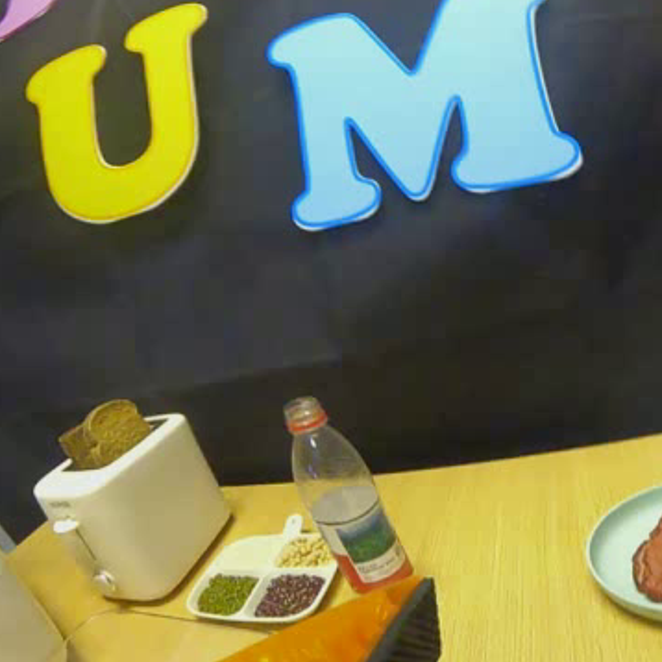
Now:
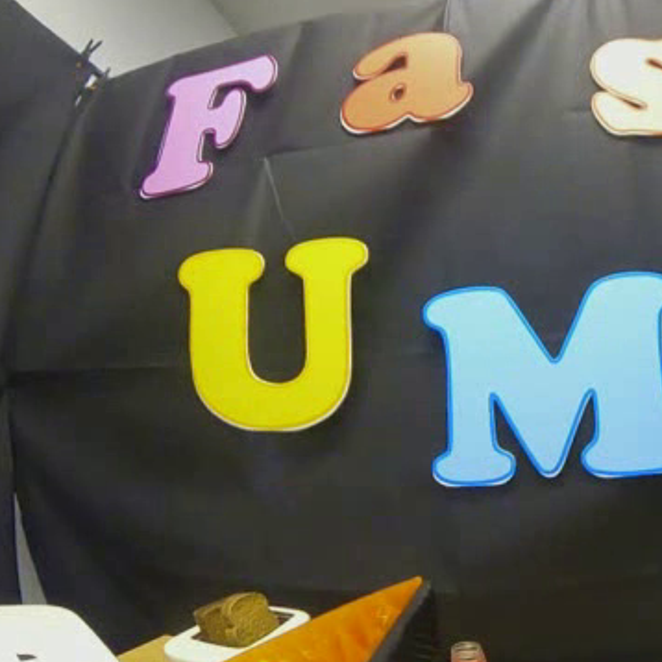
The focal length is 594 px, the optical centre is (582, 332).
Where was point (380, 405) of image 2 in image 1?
[232, 161]
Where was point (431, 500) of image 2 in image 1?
[296, 252]
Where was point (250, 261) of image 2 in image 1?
[92, 55]
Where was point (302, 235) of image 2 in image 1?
[141, 16]
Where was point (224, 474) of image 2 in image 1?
[92, 283]
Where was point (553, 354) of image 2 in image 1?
[410, 66]
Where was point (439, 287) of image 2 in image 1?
[284, 25]
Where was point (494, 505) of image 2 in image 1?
[364, 245]
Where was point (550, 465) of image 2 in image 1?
[417, 185]
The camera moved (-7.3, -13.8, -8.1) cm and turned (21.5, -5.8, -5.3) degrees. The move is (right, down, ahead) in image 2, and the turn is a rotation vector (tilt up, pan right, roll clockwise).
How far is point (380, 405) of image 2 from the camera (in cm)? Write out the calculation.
Match in image 1: (232, 161)
Lens distortion: too large to triangulate
Depth by eye ≈ 78.1 cm
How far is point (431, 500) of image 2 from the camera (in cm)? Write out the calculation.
Match in image 1: (296, 252)
Lens distortion: too large to triangulate
Depth by eye ≈ 76.2 cm
